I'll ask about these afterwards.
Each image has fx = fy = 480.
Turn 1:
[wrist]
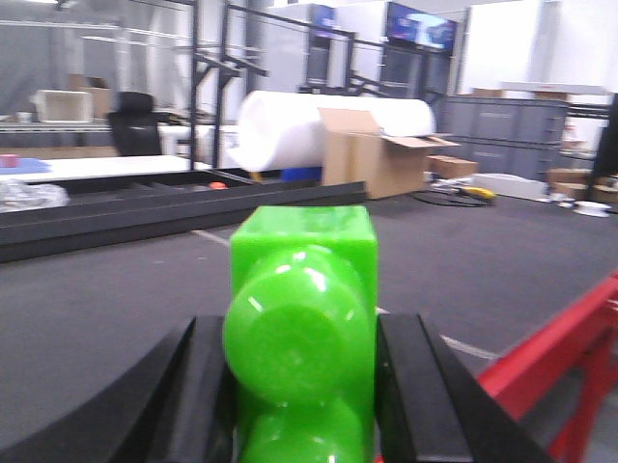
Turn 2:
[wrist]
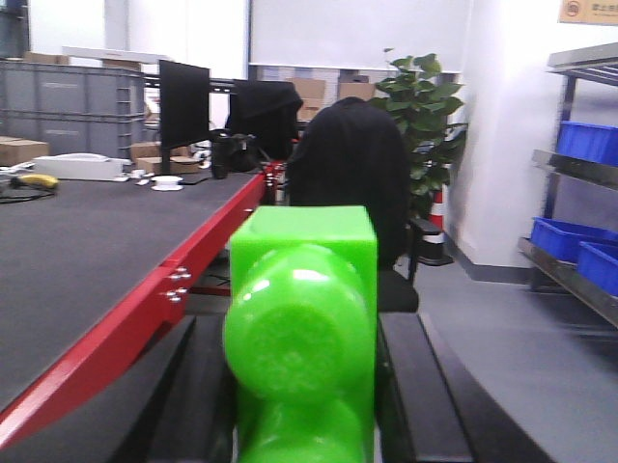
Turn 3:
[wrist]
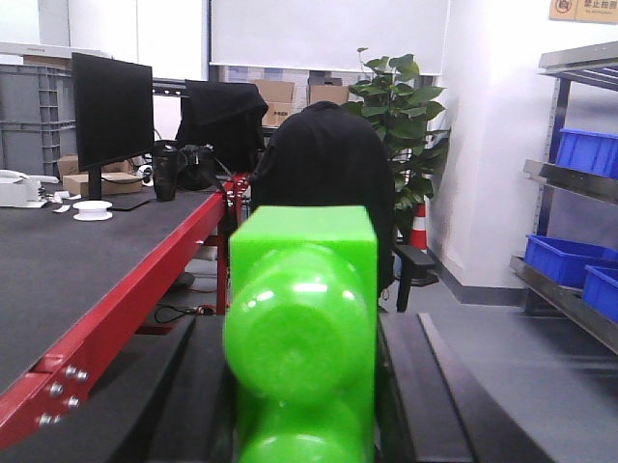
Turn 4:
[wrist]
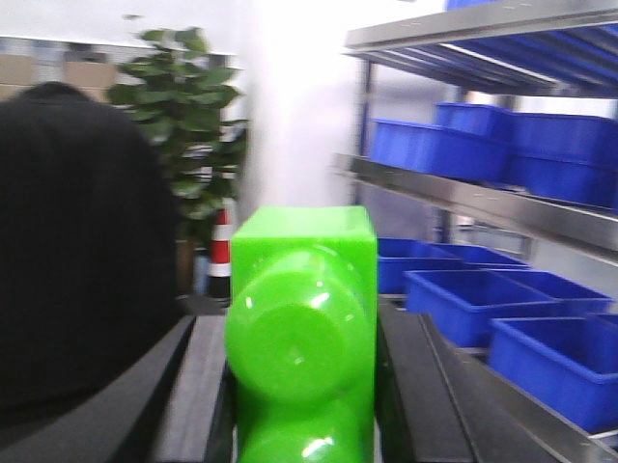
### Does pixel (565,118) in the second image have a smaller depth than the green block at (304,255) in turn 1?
No.

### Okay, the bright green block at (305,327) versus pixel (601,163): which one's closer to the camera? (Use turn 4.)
The bright green block at (305,327).

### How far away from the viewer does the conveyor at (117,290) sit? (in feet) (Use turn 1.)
Around 3.1 feet.

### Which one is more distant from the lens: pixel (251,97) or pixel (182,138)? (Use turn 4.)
Pixel (251,97).

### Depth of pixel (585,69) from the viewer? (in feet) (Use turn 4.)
Around 5.8 feet.

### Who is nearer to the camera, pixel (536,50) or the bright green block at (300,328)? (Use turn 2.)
The bright green block at (300,328).

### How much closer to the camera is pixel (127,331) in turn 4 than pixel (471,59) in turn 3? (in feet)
5.3 feet.

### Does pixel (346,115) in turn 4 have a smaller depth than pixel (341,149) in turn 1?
No.

